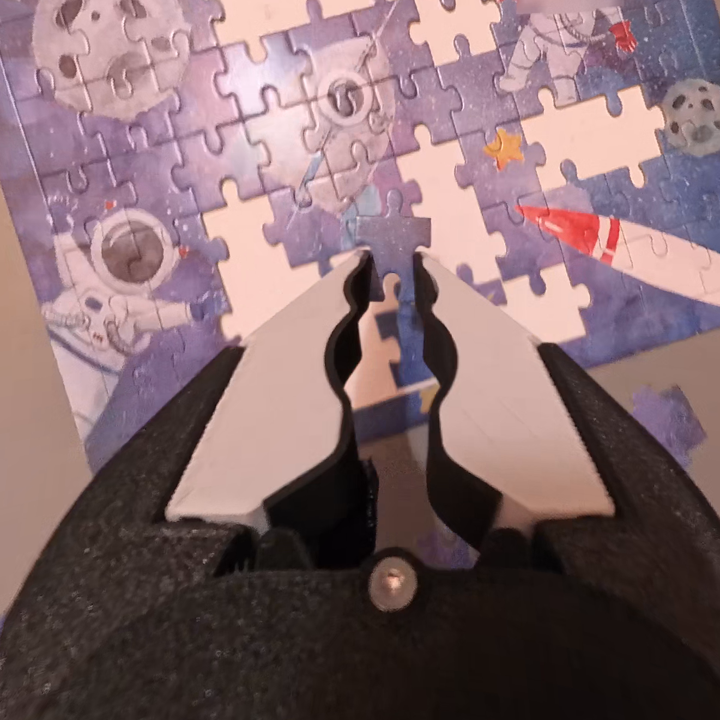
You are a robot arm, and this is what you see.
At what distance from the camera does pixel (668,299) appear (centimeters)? 17.2
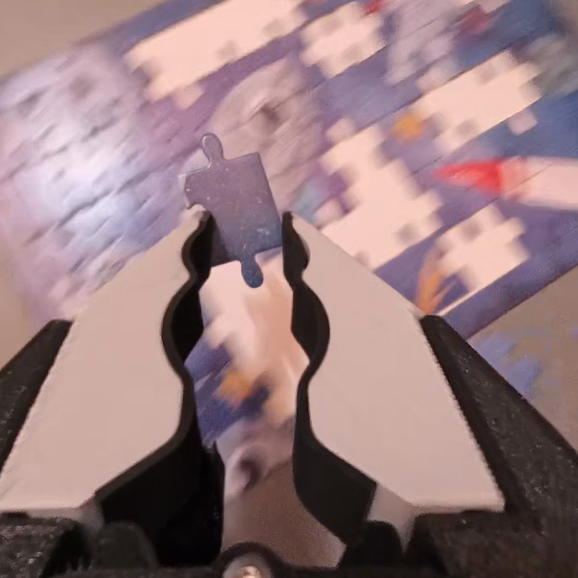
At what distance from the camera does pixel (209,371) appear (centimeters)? 21.3
